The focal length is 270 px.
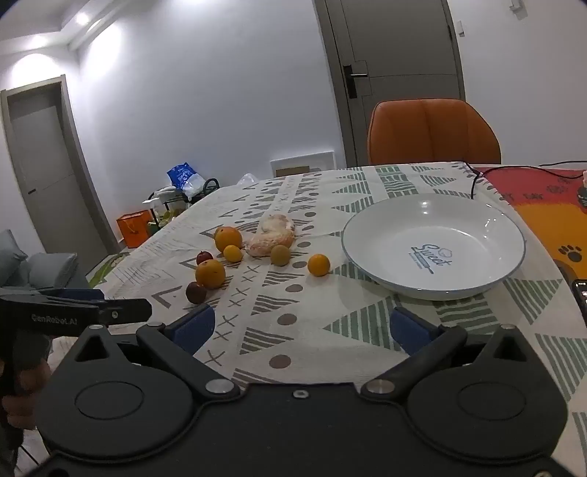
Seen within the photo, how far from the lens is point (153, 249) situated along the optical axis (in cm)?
46.1

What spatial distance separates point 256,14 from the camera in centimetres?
135.2

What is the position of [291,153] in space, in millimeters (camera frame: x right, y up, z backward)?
(-69, 611, -1835)

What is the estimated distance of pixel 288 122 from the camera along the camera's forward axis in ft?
5.681

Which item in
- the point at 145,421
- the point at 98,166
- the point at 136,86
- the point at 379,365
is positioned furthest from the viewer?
the point at 98,166

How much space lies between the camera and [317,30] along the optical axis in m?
1.367

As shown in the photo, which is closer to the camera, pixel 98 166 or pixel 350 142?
pixel 350 142

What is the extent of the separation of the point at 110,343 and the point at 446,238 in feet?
1.108

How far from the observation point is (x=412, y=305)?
230 mm

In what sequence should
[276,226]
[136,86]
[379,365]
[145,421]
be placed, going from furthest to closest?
[136,86] > [276,226] > [379,365] > [145,421]

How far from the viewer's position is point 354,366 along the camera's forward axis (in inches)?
7.54

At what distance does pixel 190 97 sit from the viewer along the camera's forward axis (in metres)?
1.734

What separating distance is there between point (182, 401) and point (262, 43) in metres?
1.981

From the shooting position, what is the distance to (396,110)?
784mm

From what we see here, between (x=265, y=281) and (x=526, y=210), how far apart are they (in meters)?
0.423

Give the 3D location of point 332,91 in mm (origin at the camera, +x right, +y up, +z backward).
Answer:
(198, 969, -1570)

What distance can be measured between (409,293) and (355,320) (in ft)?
0.174

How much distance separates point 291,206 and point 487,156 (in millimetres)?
694

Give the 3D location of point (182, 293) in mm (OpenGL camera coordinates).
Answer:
(-151, -66, -322)

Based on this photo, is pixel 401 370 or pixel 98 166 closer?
pixel 401 370

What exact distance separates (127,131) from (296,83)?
1.569 meters

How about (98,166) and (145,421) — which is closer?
(145,421)

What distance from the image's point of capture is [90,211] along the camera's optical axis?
2.129m
